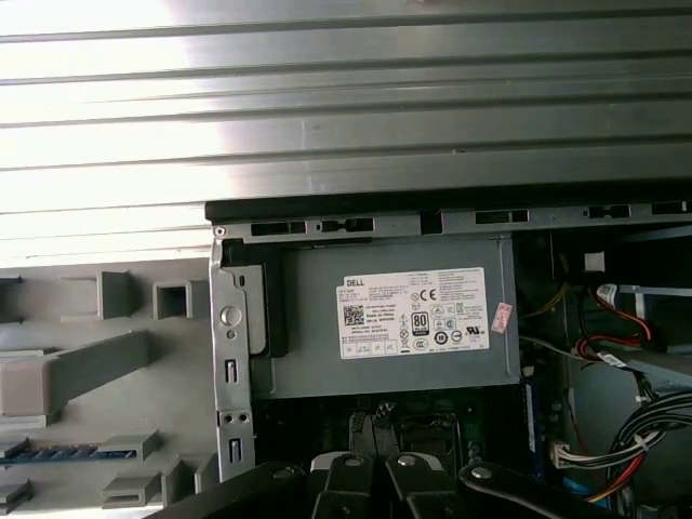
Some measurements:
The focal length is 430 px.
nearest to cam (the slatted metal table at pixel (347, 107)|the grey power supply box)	The grey power supply box.
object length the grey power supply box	11.9 cm.
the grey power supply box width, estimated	7.8 cm.
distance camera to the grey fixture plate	24.6 cm.
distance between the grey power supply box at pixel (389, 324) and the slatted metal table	23.7 cm.
